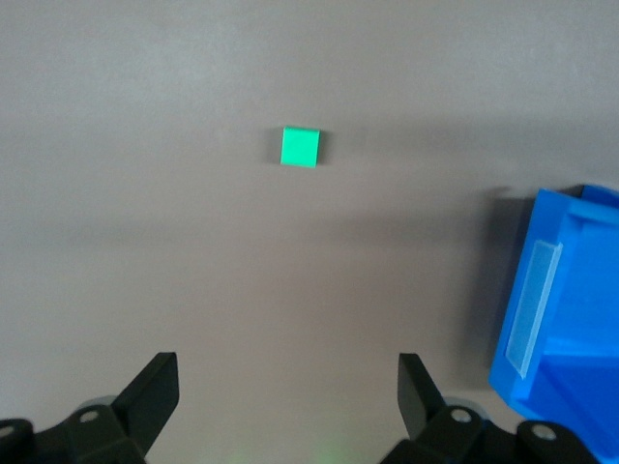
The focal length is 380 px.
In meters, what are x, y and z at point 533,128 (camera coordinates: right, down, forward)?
(0.230, -0.112, 0.386)

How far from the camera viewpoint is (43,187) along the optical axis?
0.42 meters

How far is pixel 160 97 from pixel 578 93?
1.397 feet

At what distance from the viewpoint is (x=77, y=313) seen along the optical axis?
1.579 feet

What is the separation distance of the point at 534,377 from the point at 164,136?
48.1 centimetres

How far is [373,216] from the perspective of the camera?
0.42 m

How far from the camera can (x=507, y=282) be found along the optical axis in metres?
0.45

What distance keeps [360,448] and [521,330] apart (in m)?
0.30

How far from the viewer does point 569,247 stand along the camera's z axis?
352mm

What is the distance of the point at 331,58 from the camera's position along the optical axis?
37.0 cm

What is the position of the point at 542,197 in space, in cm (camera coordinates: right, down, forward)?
(23.0, -3.9, 37.2)

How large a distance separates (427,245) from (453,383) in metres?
0.21

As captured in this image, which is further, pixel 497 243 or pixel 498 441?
pixel 497 243

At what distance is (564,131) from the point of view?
0.39m

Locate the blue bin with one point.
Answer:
[556, 319]

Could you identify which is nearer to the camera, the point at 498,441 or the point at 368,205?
the point at 498,441

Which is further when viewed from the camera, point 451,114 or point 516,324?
point 516,324

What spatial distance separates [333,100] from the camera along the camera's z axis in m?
0.38
